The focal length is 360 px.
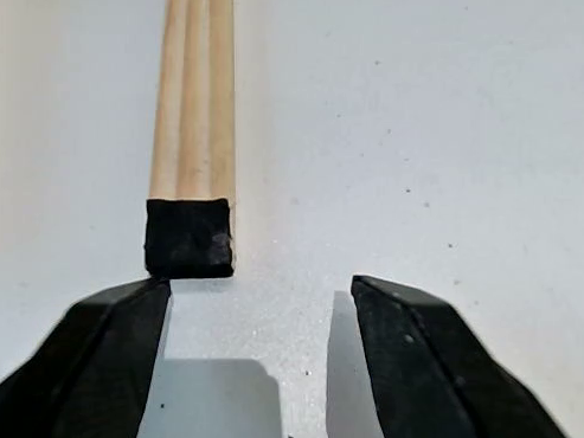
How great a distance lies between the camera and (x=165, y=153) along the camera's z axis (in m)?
0.111

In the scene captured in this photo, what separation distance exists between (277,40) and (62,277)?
116 mm

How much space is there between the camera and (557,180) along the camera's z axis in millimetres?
129

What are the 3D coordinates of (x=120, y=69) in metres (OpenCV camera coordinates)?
(-0.064, -0.055, 0.136)

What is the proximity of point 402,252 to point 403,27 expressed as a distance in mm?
96

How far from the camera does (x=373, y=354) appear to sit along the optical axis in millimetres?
88

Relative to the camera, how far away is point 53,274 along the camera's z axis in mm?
99

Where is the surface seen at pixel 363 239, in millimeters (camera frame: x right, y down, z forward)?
(22, 7, 114)

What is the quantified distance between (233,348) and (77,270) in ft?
0.171

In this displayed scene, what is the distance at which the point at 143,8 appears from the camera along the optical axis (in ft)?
0.497

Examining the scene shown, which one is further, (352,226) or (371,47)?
(371,47)

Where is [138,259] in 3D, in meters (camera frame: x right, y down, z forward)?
(-0.046, 0.012, 0.104)

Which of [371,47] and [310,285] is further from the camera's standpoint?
[371,47]

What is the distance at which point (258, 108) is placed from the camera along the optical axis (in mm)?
134

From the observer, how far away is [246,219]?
0.114 m

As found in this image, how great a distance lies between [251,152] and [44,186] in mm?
68

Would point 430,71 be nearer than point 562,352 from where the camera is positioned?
No

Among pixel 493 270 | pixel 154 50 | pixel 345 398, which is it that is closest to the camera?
pixel 345 398

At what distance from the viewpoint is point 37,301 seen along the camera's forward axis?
0.312ft

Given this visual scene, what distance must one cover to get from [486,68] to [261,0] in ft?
0.300

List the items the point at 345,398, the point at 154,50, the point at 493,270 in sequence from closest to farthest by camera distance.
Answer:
the point at 345,398 < the point at 493,270 < the point at 154,50

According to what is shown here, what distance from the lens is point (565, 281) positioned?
0.370 ft

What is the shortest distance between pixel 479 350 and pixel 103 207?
10.7cm
